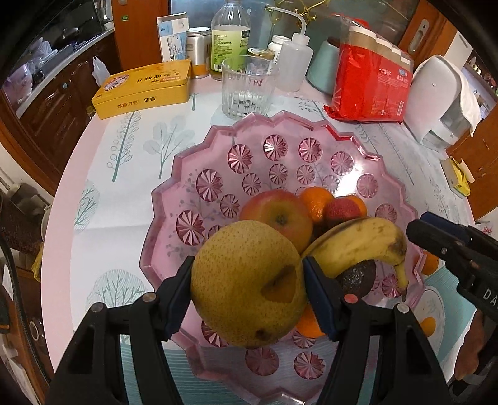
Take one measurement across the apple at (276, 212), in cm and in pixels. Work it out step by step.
Real span ≈ 5.9 cm
Endpoints: (251, 198), (312, 232)
Span in the image = √((312 − 251)² + (232 − 198)²) = 70 px
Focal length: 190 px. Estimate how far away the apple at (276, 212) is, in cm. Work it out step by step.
Depth = focal length × real span ÷ span in the image = 190 × 5.9 ÷ 70 = 16.0 cm
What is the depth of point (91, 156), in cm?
21.5
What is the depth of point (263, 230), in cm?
9.7
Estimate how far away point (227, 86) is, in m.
0.226
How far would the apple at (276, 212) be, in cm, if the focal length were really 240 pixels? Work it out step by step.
Depth = focal length × real span ÷ span in the image = 240 × 5.9 ÷ 70 = 20.2 cm
